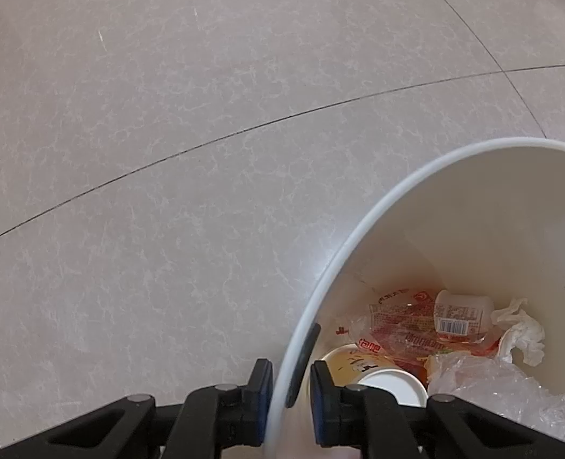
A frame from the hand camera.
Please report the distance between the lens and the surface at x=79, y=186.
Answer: 43.2 centimeters
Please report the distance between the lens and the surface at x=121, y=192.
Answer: 42.7 centimeters
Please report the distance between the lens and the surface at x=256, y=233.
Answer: 41.1 centimeters
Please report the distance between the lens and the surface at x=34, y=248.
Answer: 40.8 centimeters
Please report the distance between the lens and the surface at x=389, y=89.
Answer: 47.2 centimeters
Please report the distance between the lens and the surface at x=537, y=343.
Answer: 24.8 centimeters
